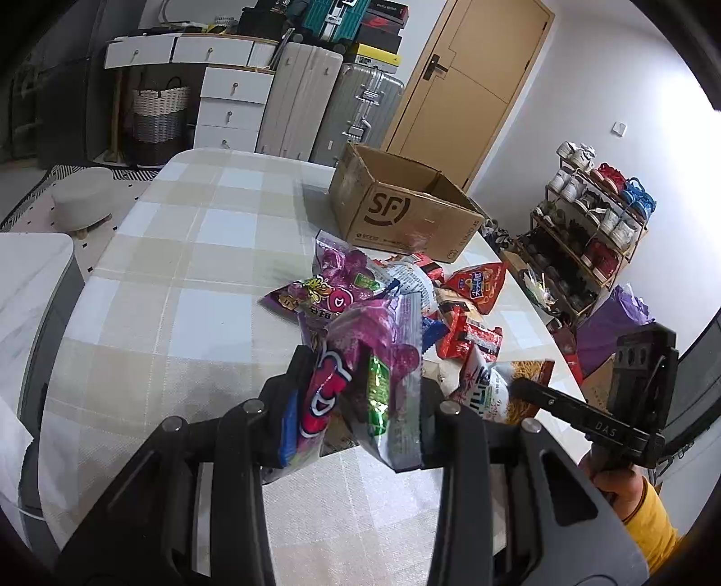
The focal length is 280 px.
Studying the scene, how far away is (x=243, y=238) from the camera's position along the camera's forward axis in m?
0.373

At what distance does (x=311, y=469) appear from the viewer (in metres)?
0.196

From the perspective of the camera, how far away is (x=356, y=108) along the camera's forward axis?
150.9cm

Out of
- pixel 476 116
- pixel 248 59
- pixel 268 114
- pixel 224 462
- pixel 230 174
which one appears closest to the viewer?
pixel 224 462

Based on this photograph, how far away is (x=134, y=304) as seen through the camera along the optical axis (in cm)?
23.3

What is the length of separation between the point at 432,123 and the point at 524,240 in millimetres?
1430

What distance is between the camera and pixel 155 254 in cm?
29.1

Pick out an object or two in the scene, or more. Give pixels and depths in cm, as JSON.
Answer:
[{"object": "shiny purple snack bag", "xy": [360, 361], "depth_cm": 8.9}, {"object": "checked table", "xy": [180, 253], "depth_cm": 31.0}, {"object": "brown cardboard box", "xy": [405, 203], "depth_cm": 41.2}]

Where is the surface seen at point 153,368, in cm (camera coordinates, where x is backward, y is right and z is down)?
(-20.0, -18.5, 7.8)

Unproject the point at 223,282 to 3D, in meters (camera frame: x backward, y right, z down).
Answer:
(-0.305, -0.153, -0.002)

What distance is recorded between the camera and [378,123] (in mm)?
1610

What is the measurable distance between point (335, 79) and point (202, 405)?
177.6cm

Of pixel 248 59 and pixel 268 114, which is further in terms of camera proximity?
pixel 268 114

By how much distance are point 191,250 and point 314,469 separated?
29.9 cm

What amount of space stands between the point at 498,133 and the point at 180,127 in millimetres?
3135

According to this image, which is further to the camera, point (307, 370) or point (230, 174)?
point (230, 174)

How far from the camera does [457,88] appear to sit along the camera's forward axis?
2.061 m

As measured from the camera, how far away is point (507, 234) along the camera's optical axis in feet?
7.754
